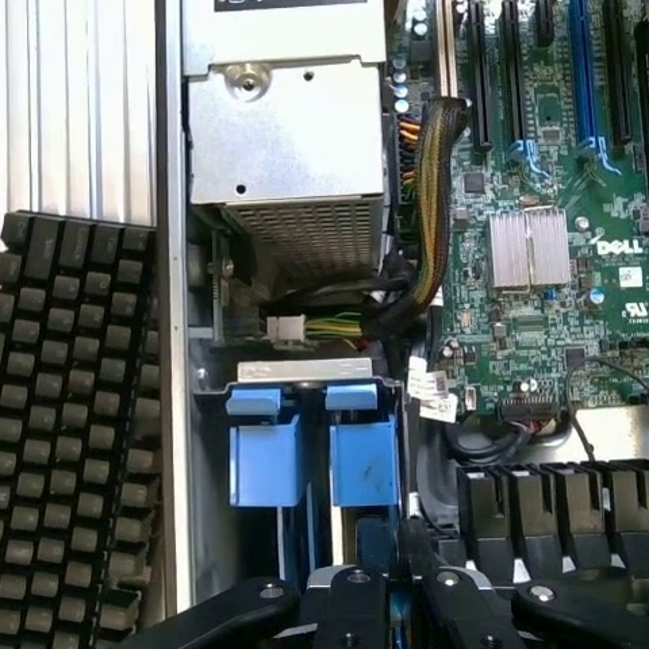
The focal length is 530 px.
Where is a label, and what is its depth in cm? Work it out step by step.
Position in the image: (441, 409)
Edges: (421, 405), (456, 409)
Size in pixels = √((456 − 421)² + (409 − 405)²) = 35 px
Real size ≈ 1.7 cm
Depth = focal length × real size ÷ size in pixels = 530 × 1.7 ÷ 35 = 25.7 cm
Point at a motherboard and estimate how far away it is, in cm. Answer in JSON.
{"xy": [618, 156], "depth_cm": 31.8}
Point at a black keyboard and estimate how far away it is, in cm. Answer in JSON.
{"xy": [45, 550], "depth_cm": 30.2}
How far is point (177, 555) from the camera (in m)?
0.160
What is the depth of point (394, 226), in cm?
31.5
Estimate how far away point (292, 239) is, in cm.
22.3
